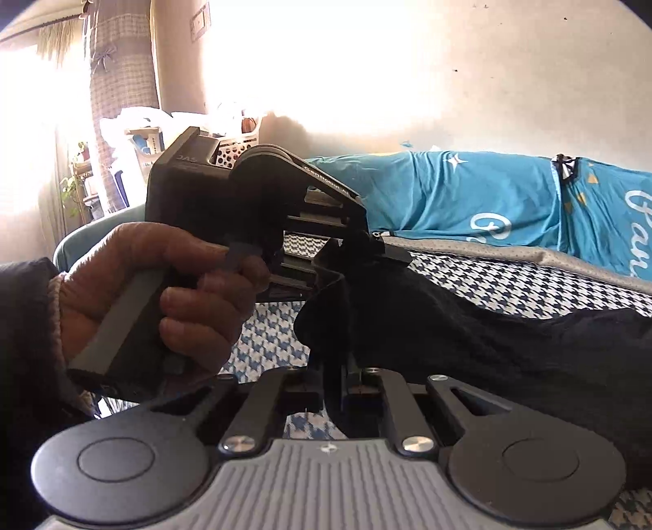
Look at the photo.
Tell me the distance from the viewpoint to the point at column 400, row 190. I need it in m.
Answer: 0.563
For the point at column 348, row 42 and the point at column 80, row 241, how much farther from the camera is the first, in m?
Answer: 0.125
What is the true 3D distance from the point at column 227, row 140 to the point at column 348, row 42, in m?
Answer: 0.416
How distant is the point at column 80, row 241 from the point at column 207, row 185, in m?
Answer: 0.503
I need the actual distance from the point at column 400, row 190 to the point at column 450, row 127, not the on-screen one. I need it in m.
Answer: 0.180
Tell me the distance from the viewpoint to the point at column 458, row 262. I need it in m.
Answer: 0.460
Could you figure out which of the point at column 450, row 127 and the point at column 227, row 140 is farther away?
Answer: point at column 227, row 140
